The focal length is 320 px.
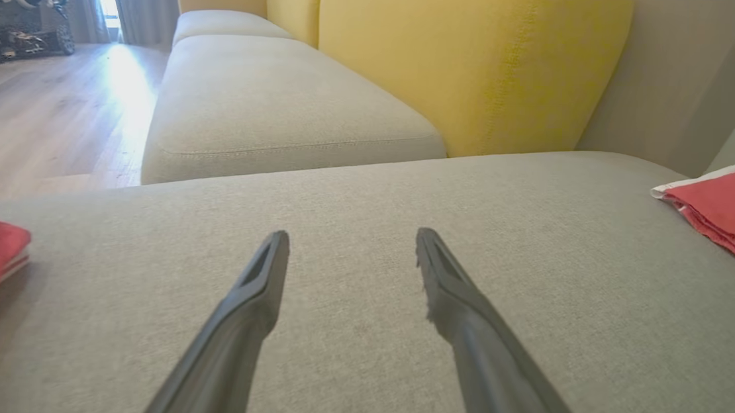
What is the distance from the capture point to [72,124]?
4.193ft

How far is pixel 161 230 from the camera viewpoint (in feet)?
0.833

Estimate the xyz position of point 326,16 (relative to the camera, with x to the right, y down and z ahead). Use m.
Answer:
(-0.167, -0.783, 1.319)

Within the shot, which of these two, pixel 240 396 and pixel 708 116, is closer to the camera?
pixel 240 396

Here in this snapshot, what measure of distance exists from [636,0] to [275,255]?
877 millimetres

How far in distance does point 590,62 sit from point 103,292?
2.633ft

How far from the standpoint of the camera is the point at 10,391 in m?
0.140

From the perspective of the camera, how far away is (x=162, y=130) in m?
0.514

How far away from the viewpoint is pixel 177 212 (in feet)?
0.918

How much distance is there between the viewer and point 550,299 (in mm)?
236

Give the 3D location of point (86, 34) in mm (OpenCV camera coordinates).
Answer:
(-2449, -1507, 2607)

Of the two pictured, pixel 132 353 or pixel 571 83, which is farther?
pixel 571 83

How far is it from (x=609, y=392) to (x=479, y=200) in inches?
7.80

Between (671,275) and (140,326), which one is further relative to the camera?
(671,275)

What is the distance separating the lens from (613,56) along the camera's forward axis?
2.112ft

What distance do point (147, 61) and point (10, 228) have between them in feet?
9.071

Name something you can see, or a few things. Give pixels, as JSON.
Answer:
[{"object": "garment", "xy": [728, 204]}]

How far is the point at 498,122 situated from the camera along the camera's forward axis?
25.08 inches
